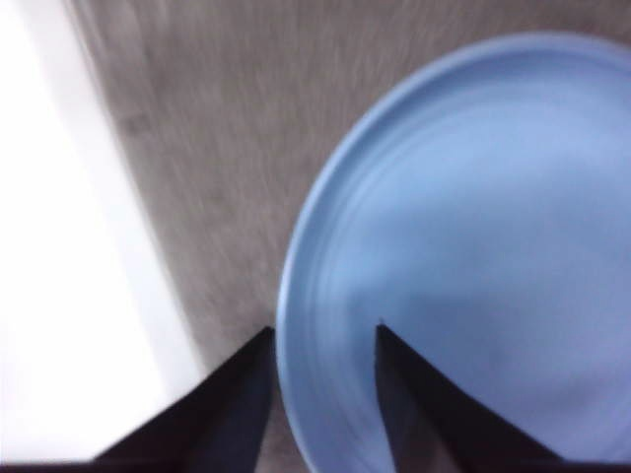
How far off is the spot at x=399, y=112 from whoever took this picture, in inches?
roughly 6.1 in
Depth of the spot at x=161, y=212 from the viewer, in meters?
roughly 0.164 m
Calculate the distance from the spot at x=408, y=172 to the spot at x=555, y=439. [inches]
roughly 4.8 in
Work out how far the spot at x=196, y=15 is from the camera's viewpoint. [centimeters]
roughly 16.1 cm
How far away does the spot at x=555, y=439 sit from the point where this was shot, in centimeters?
roughly 17.9 cm
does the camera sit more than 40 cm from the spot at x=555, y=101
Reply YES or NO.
NO
